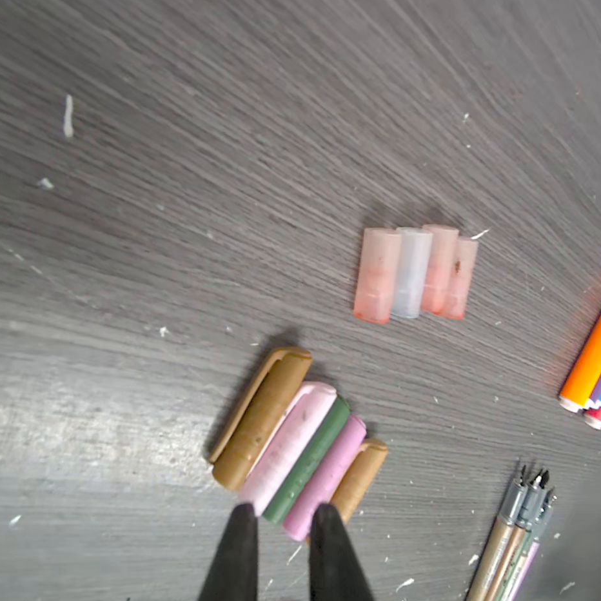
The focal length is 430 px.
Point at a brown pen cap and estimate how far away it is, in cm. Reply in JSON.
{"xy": [258, 414], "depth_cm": 17.0}
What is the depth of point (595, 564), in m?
0.49
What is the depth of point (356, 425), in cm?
19.9
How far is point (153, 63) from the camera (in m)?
0.12
